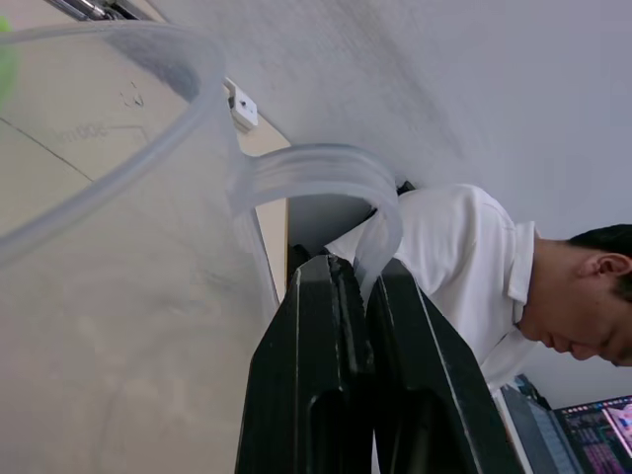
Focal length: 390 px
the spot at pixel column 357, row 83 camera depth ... 65.6 centimeters
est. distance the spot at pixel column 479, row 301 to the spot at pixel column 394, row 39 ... 46.8 centimeters
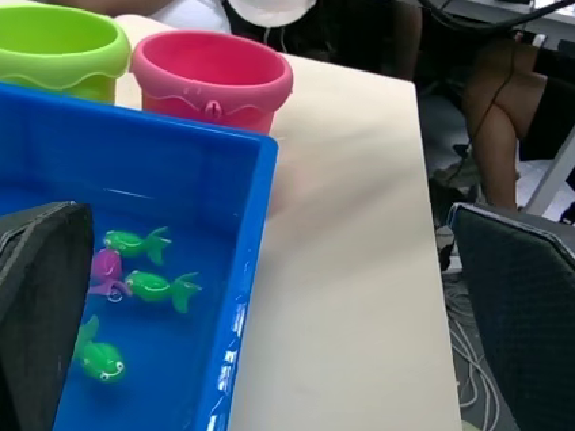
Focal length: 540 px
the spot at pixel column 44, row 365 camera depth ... 6.9 centimeters
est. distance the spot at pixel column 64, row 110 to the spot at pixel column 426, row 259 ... 26.2 centimeters
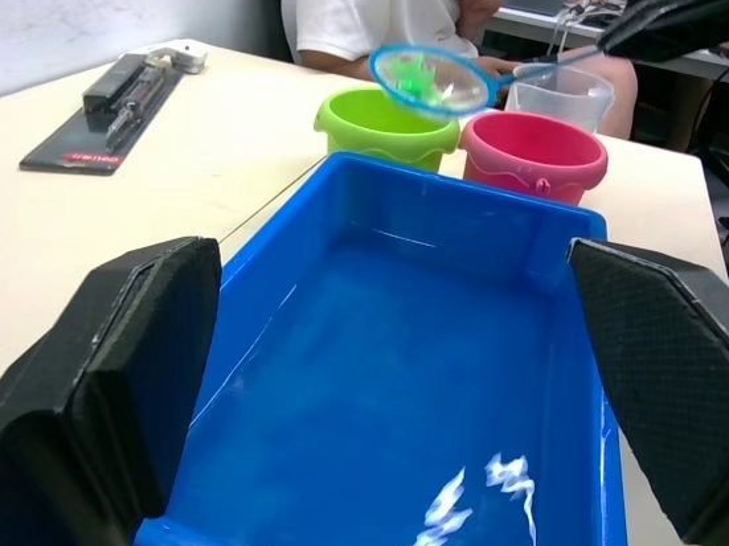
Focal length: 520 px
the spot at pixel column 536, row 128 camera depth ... 45.3 centimeters
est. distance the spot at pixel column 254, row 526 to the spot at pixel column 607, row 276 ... 19.4 centimeters
